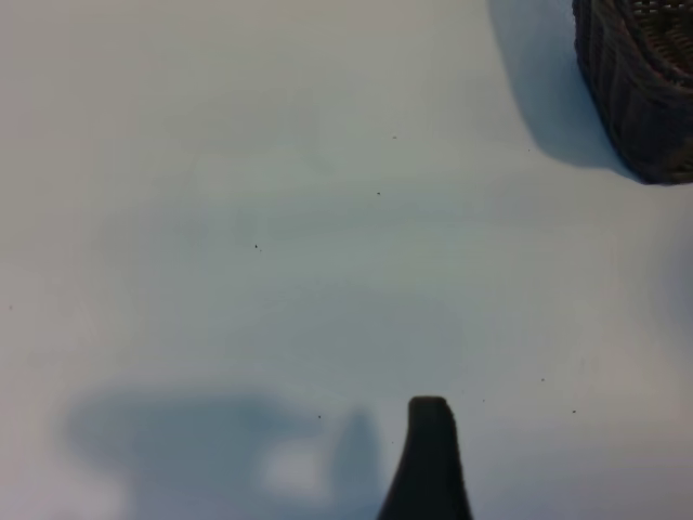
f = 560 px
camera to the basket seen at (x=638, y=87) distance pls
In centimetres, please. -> 31.5 cm.
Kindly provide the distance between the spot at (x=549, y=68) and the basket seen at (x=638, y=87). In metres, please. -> 0.114 m.
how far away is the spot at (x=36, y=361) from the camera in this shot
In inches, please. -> 12.1 in.
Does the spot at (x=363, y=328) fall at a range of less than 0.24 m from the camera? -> No.
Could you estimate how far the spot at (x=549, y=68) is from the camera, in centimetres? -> 41.9 cm.
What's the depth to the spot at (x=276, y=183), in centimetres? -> 36.7 cm.
